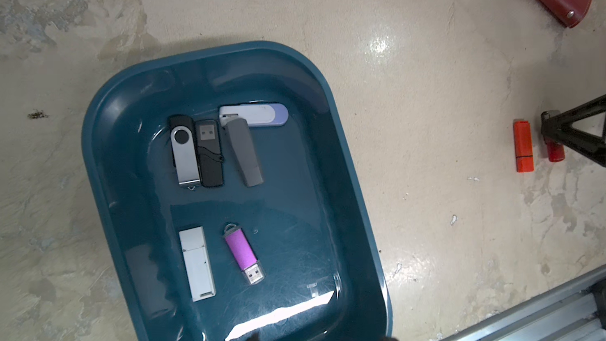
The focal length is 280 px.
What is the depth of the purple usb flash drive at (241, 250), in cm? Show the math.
True size: about 5.4 cm
Endpoints: (228, 224), (258, 281)
Size in the image = sqrt((258 - 228)^2 + (281 - 224)^2) = 64 px
Distance = focal length * true size / size in the image = 280 * 5.4 / 64 = 23.6 cm
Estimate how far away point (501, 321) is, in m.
0.31
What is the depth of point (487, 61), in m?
0.31
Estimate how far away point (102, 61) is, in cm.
22.6
